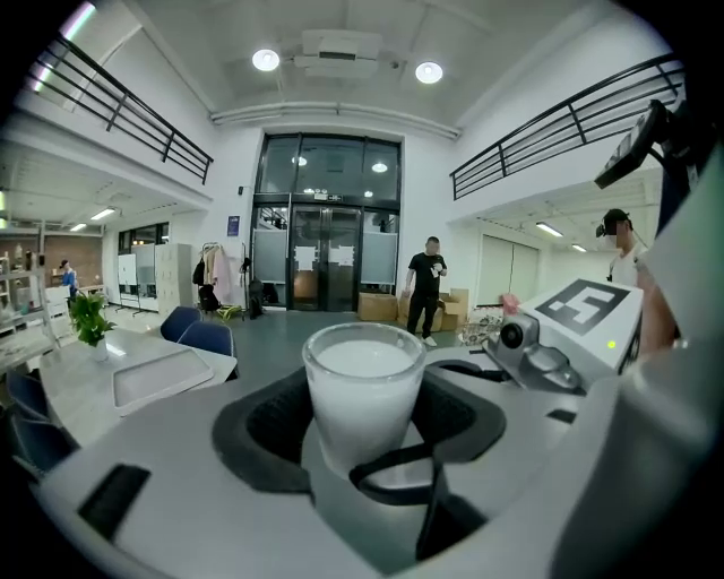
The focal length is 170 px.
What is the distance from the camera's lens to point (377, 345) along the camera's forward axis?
0.083 m

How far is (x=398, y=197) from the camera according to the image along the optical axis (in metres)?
3.990

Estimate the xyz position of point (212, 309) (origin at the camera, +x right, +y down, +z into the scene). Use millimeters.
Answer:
(-3090, 482, 2864)

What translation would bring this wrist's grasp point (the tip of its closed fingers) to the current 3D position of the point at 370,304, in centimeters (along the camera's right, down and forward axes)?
(17.8, 34.8, 352.8)

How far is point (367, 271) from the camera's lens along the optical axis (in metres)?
4.149

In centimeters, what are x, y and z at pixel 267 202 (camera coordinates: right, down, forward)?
(-218.3, -193.1, 345.7)

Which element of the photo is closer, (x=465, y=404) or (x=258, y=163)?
(x=465, y=404)

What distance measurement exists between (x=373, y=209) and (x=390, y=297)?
2177 mm

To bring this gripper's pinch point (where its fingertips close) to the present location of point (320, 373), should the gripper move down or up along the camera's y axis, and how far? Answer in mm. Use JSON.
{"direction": "up", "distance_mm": 19}

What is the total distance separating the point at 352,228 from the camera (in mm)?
3944

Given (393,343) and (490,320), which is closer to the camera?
(393,343)

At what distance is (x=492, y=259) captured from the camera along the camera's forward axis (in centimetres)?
428.4

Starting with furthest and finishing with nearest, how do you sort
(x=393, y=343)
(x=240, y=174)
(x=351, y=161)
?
(x=351, y=161) → (x=240, y=174) → (x=393, y=343)

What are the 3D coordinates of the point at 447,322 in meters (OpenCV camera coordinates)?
(1.888, 0.815, 3.508)

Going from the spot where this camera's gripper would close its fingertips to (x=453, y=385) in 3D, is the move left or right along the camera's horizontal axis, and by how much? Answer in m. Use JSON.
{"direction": "right", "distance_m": 0.031}

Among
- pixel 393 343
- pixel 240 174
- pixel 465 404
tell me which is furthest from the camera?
pixel 240 174

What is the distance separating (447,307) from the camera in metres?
3.490

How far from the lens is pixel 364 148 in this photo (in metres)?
3.752

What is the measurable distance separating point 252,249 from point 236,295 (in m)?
1.112

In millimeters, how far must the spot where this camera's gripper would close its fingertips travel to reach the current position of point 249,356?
2503

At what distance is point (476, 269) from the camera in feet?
13.686

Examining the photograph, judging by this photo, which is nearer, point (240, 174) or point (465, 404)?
point (465, 404)

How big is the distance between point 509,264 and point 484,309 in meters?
1.777

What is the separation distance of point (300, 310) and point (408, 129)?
5371mm

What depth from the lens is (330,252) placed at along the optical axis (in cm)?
392.7

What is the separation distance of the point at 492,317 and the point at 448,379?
1805 mm

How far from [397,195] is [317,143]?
2486 mm
